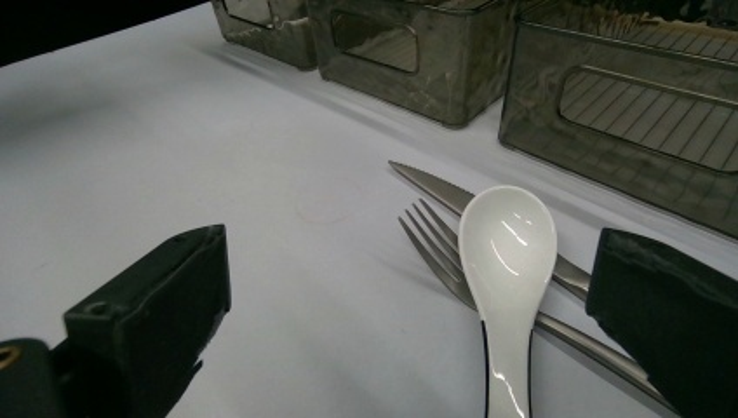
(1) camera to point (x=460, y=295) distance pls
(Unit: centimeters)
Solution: 17 centimeters.
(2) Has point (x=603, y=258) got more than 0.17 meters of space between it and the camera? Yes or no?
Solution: No.
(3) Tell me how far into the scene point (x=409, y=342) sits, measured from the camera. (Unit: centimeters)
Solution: 16 centimeters.
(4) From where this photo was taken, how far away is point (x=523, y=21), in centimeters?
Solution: 19 centimeters.
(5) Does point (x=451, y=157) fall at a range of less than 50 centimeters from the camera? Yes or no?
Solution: Yes.
